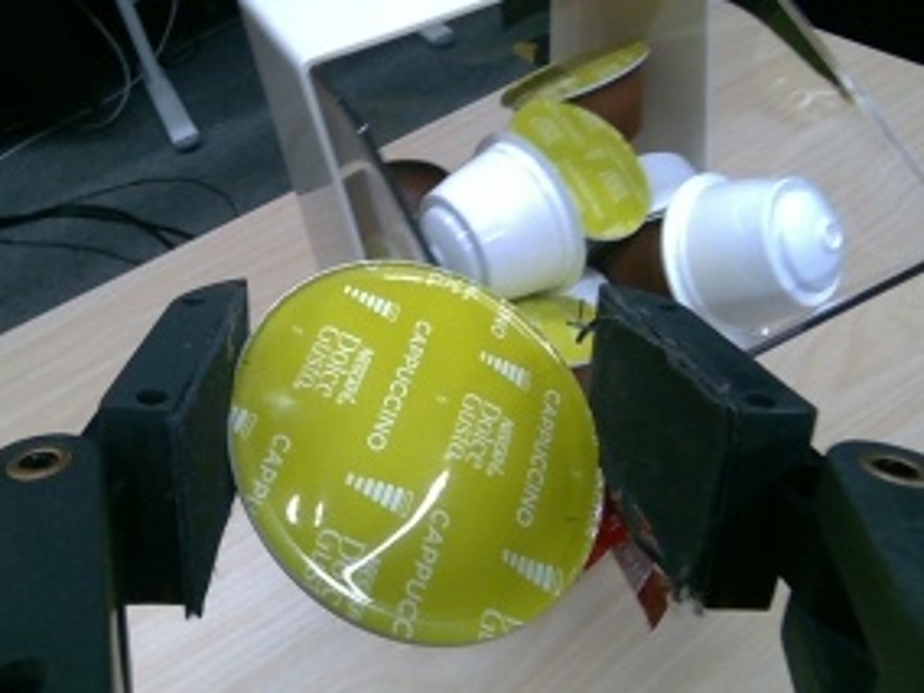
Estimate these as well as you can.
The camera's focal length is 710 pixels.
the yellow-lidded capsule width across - 0.049 meters
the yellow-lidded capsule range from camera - 0.089 meters
